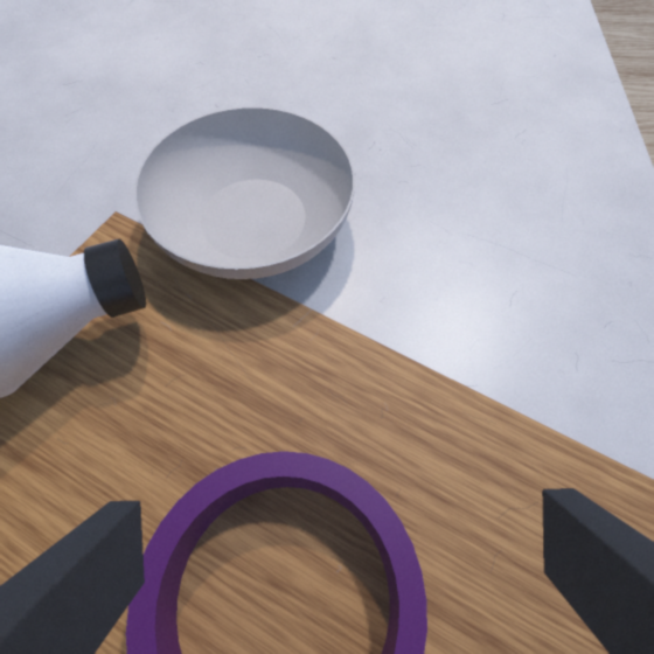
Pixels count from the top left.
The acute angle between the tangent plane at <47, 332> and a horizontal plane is 80 deg.
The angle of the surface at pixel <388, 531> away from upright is 90 deg.
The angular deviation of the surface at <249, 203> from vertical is 90 deg.
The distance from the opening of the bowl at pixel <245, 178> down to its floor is 2.7 centimeters.
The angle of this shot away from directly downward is 28 deg.
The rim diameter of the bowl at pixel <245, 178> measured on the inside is 10.3 centimeters.
